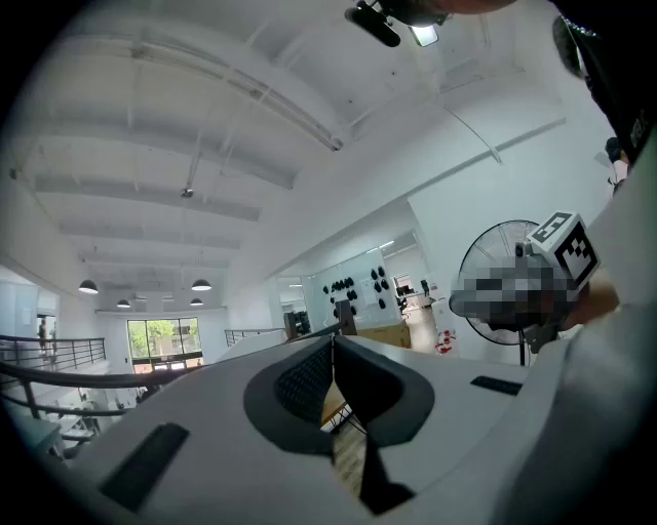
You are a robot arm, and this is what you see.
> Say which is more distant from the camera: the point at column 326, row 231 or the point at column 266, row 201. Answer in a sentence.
The point at column 266, row 201 sits farther back.
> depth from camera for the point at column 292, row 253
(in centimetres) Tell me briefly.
Somewhere near 260 centimetres.
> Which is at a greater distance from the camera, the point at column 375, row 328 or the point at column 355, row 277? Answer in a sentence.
The more distant is the point at column 355, row 277.
